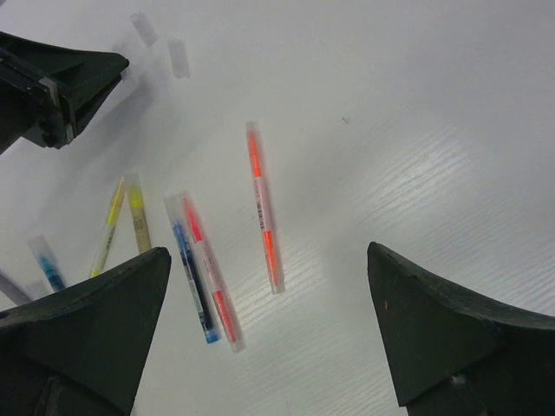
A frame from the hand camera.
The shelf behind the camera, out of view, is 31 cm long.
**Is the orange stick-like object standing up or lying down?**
It is lying flat on the surface.

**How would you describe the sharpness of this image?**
Slightly soft and grainy

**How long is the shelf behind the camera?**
31 cm

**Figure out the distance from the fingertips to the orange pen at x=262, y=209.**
Approximately 15.1 cm

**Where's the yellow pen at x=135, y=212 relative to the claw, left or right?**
Left

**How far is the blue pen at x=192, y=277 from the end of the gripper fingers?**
Approximately 17.9 cm

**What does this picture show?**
Several thin, colourful pen-like sticks are spread over a plain grey surface, with dark gripper parts at the edges of the view.

